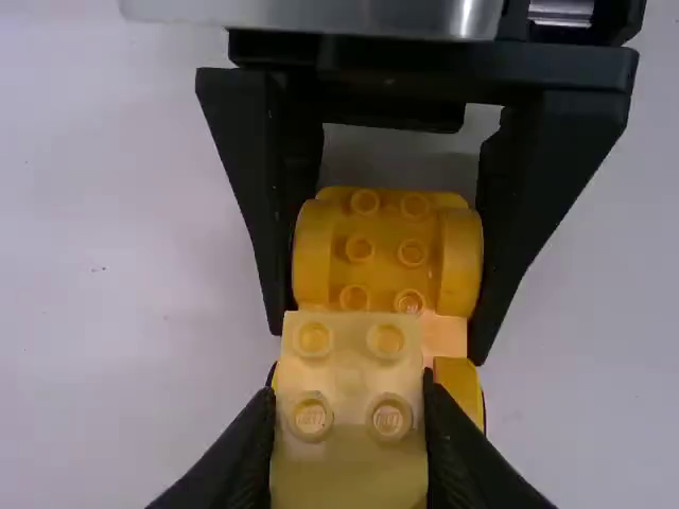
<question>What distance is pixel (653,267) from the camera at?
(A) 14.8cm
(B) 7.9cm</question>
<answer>A</answer>
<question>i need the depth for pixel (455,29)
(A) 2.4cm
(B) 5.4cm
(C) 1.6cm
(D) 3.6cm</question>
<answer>B</answer>
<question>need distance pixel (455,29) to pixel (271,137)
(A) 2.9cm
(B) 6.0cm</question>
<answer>B</answer>
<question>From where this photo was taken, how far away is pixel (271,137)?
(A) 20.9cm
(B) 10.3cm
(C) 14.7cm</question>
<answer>B</answer>
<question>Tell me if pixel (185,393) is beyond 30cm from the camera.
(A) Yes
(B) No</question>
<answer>B</answer>
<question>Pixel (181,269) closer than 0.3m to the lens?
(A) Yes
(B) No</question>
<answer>A</answer>
